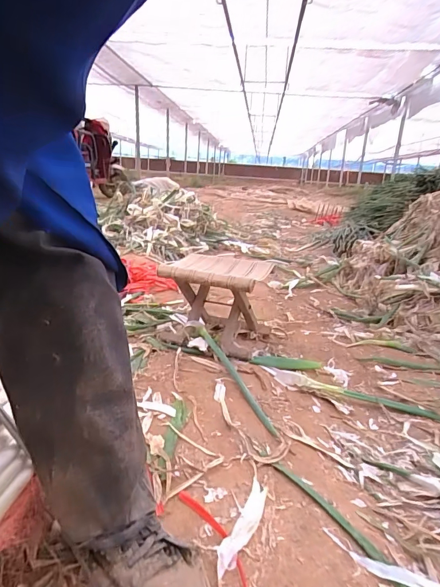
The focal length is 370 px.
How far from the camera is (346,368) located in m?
1.083

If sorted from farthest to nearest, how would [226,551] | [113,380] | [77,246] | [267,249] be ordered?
[267,249], [226,551], [113,380], [77,246]

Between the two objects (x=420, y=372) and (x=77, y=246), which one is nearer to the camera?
(x=77, y=246)

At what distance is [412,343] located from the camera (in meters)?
1.200

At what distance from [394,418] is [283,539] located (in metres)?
0.445

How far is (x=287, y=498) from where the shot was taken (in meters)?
0.617

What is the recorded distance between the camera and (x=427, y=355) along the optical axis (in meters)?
1.158

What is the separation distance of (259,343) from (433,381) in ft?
1.616

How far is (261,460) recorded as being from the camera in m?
0.694

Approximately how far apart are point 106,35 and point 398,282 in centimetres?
133.6

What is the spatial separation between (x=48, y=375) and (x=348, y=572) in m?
0.458

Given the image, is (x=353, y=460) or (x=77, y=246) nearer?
(x=77, y=246)

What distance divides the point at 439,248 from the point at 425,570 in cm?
121.9

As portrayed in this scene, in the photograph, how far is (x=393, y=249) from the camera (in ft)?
5.022

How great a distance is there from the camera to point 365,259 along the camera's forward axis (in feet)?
5.649

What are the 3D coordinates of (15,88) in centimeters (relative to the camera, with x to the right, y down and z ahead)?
(-12.4, -12.5, 22.8)

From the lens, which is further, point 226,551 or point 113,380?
point 226,551

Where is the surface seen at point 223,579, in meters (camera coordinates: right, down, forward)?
(0.004, 0.363, 0.476)

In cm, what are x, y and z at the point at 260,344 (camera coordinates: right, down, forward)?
(12.5, 15.9, 116.3)

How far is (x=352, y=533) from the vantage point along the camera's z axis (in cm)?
54.9

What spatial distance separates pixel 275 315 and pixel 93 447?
107.7 cm

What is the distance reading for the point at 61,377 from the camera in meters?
0.381

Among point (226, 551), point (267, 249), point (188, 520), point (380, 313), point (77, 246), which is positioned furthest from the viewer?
point (267, 249)
